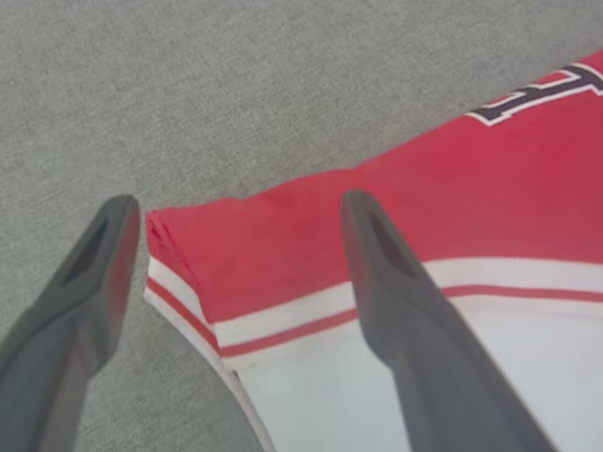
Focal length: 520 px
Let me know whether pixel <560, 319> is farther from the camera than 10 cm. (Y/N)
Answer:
Y
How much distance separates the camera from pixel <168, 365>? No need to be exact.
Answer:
20 cm
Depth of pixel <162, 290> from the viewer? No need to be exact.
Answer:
20 cm
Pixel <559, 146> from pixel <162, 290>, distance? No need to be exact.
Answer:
18 cm
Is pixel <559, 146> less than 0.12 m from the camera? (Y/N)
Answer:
N
